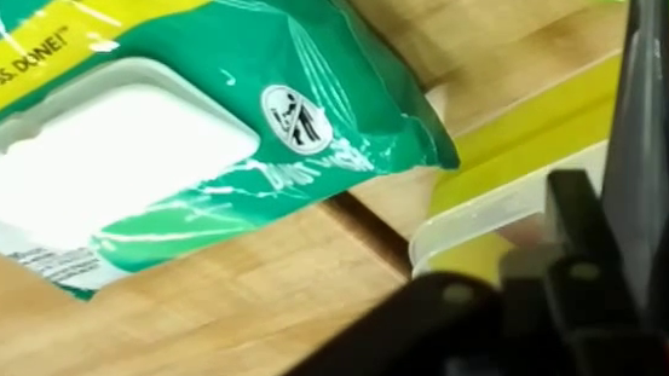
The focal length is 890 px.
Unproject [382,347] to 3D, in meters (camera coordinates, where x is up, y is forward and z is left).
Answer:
(-0.019, 0.109, -0.006)

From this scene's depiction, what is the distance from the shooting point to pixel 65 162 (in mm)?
342

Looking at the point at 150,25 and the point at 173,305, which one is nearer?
the point at 150,25

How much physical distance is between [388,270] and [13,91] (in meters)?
0.209

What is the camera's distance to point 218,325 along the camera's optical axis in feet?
1.755

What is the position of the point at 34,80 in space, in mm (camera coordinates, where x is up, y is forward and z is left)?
(38, 332, 103)

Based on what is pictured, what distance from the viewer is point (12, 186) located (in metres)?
0.355

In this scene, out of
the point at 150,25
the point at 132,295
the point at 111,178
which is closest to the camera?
the point at 150,25

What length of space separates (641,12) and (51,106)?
0.235 m

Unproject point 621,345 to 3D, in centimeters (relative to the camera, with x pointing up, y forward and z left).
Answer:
(-1.8, 9.9, -3.3)

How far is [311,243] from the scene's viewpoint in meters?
0.460

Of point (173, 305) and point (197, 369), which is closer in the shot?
point (173, 305)

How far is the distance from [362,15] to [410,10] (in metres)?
0.019

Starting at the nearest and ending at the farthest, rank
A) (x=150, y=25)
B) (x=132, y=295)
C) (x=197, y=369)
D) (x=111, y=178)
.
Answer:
(x=150, y=25) < (x=111, y=178) < (x=132, y=295) < (x=197, y=369)

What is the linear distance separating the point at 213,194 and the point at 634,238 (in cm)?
24.8

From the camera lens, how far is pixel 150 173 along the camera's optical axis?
0.353 meters

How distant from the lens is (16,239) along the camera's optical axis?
1.371ft

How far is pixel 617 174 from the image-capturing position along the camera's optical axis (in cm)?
15.7

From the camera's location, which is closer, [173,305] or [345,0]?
[345,0]

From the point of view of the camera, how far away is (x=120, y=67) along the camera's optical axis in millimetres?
318

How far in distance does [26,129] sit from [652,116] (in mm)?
245

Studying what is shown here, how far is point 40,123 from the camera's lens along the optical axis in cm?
33.2

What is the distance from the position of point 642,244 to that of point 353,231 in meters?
0.300
